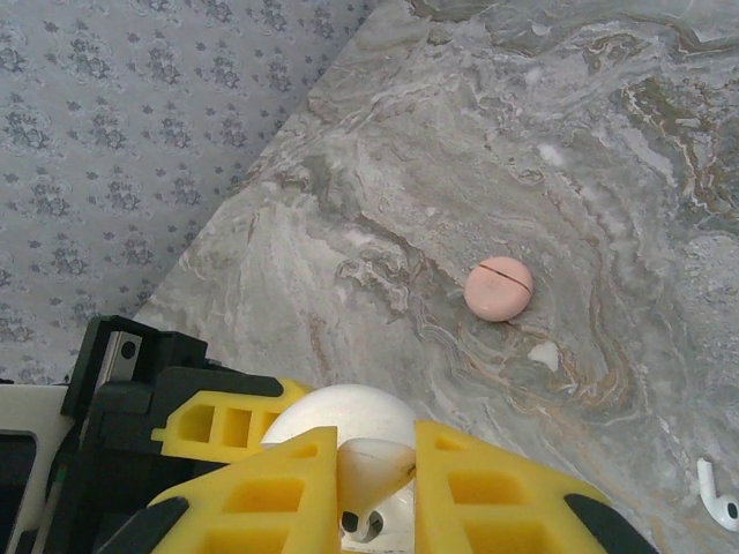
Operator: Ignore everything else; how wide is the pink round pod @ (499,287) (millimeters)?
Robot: 49 millimeters, roughly.
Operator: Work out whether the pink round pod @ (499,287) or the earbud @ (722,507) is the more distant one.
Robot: That would be the pink round pod.
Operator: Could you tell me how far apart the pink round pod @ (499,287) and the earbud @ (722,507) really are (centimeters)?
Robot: About 16.8 centimeters, straight-line.
